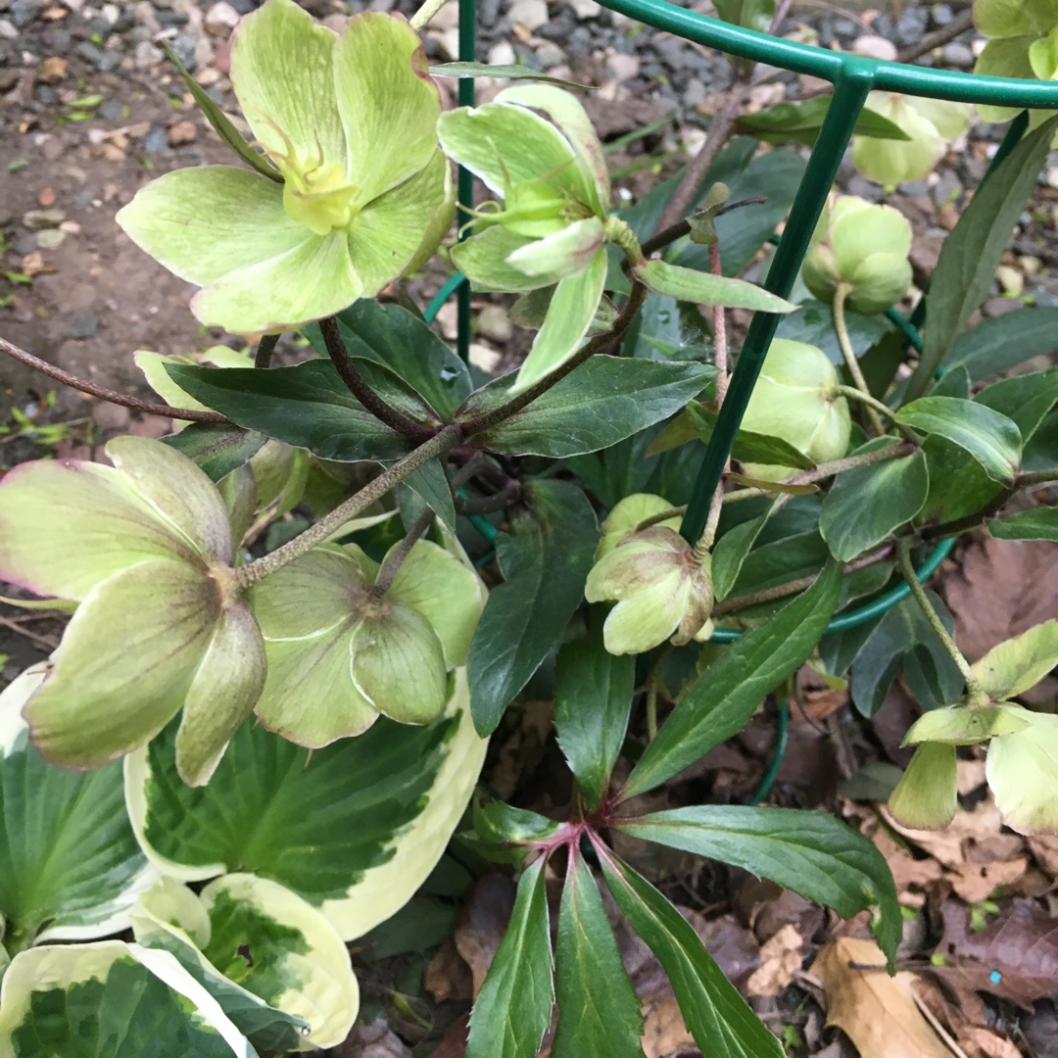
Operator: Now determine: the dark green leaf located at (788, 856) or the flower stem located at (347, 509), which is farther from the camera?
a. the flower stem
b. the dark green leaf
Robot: b
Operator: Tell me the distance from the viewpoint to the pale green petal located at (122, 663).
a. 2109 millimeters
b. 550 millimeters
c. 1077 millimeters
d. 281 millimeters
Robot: d
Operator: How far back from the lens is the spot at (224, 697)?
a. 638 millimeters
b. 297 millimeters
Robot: b
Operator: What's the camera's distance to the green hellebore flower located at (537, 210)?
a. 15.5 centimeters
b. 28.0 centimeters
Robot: b
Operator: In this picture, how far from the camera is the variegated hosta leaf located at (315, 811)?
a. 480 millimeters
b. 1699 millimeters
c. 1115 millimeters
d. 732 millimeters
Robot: a
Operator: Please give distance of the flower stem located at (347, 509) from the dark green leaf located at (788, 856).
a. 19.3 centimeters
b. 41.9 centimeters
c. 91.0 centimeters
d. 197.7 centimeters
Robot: a
